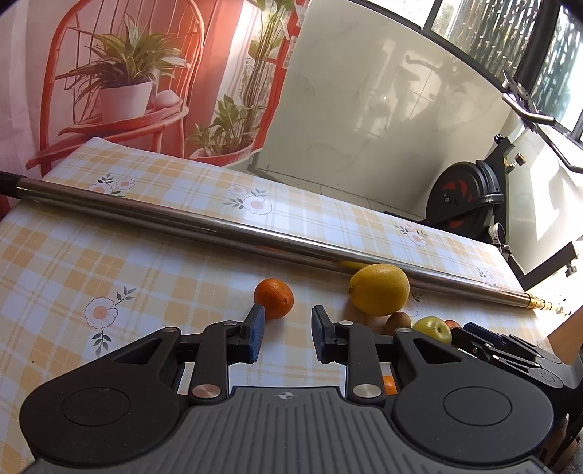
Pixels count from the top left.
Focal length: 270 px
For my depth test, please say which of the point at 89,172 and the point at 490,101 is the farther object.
the point at 490,101
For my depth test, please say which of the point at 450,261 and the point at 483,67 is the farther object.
the point at 483,67
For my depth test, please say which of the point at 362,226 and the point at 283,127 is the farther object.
the point at 283,127
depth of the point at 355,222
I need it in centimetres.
39.8 cm
